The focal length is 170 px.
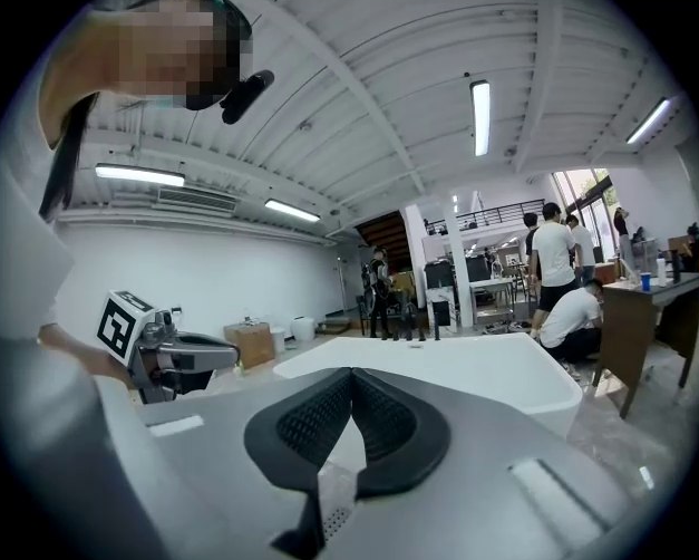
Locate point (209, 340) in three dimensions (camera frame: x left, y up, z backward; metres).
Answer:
(0.220, -0.095, -0.212)

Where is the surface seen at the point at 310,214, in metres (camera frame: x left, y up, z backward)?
(0.730, 1.219, -3.006)

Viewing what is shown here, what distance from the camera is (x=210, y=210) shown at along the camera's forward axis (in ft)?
7.293

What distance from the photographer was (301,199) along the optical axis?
9.806 feet

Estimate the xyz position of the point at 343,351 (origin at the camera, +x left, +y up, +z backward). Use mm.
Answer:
(41, -519, -1162)

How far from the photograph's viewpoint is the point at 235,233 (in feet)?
10.022

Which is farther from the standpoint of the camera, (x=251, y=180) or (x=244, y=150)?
(x=251, y=180)

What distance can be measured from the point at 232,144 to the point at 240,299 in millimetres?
2609

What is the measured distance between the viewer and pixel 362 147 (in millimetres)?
1948

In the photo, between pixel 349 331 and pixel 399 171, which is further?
pixel 349 331

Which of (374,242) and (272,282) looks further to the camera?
(374,242)

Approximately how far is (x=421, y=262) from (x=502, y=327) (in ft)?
7.483

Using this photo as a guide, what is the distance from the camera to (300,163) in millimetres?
2069

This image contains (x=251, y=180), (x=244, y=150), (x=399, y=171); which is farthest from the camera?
(x=399, y=171)

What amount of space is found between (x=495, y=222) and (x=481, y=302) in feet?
19.660

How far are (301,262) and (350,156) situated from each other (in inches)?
114.74

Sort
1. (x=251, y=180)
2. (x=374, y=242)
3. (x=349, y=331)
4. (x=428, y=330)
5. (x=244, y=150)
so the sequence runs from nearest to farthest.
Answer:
(x=244, y=150)
(x=251, y=180)
(x=428, y=330)
(x=349, y=331)
(x=374, y=242)

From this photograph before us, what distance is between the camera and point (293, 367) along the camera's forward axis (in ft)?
3.142

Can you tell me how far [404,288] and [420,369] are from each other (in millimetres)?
2768

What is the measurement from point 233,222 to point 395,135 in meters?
2.909

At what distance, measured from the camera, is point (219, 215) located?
2450 millimetres

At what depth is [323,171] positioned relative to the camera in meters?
2.332

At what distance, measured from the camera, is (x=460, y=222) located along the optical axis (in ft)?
23.530
